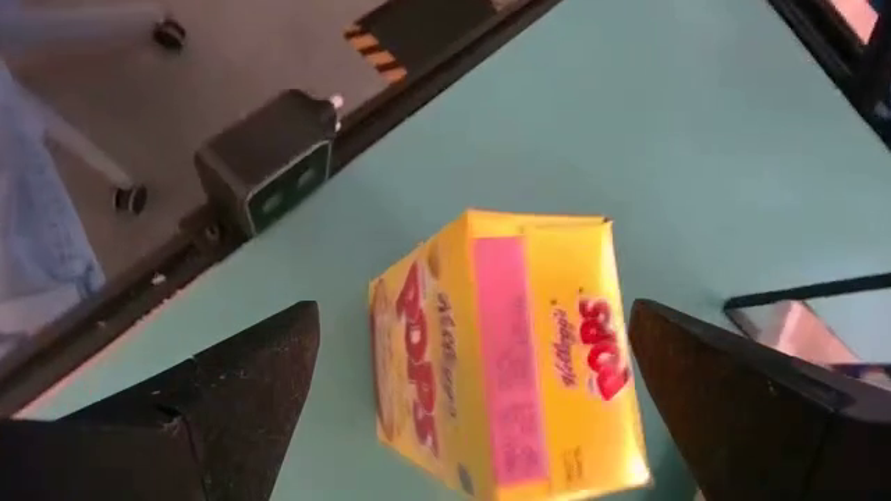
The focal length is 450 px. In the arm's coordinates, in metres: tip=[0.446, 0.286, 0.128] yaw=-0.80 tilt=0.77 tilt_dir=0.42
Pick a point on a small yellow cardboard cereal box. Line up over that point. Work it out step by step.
Small yellow cardboard cereal box: at (508, 354)
Spot straight below the gripper: (490, 329)
Offset right in the image ≈ -0.003 m
Offset up in the image ≈ -0.008 m
Image right, in the arm's axes = (cos(yaw), sin(yaw)) = (cos(-0.80), sin(-0.80)) = (0.697, -0.717)
Image up, in the arm's axes = (-sin(yaw), cos(yaw)) = (0.717, 0.697)
Move = offset right × image right + offset up × image up = -0.003 × (0.697, -0.717) + (-0.008) × (0.717, 0.697) = (-0.008, -0.003) m
Goal = tip + move = (0.446, 0.286) + (-0.008, -0.003) = (0.438, 0.283) m
Distance to move = √((-0.008)² + (-0.003)²) = 0.009 m
Lined up to begin with (within 0.02 m)? 0.009 < 0.02, so yes
